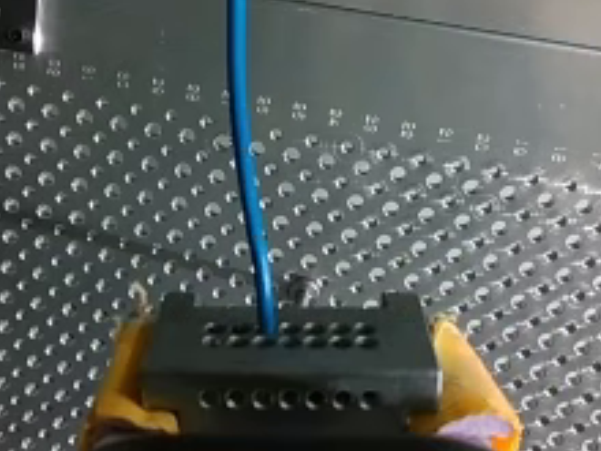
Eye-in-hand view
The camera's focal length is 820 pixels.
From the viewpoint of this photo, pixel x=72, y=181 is 476 mm away.
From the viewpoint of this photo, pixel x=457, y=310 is 473 mm away.
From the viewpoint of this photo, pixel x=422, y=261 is 466 mm away.
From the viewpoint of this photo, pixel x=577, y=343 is 471 mm away.
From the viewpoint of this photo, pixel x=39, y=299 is 502 mm away.
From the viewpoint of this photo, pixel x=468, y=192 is 453 mm away.
